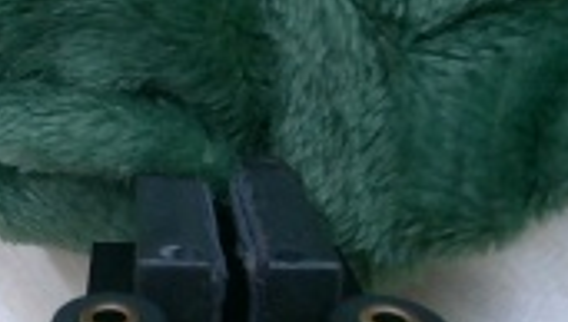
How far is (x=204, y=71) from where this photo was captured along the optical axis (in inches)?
3.83

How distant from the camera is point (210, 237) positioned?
3.07 inches

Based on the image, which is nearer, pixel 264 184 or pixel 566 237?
pixel 264 184

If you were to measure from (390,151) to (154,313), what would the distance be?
0.042 meters

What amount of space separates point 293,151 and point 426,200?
0.055 feet

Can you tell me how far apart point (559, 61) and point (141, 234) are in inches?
2.21

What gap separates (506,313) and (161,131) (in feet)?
0.224

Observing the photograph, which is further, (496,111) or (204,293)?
(496,111)

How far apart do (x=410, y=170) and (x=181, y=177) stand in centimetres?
3.0

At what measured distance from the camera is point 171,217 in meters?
0.080

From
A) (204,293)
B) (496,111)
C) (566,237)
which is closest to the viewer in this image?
(204,293)

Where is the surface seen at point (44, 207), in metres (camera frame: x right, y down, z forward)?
(-0.031, 0.006, 0.091)

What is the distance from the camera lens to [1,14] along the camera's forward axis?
9.7 centimetres

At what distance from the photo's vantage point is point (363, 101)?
0.100 m

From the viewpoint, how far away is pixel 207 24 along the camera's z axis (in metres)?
0.105

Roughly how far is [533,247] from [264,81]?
0.063 m

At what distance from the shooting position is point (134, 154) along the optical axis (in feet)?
0.293

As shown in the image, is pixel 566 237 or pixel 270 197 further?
pixel 566 237

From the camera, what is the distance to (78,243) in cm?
9.5

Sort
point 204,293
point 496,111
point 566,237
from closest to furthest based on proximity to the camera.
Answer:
point 204,293 → point 496,111 → point 566,237

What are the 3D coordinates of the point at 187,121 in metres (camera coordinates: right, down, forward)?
(-0.013, -0.005, 0.093)

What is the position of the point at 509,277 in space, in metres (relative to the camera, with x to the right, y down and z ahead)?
(0.036, 0.019, 0.129)

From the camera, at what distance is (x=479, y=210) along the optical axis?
0.339 feet
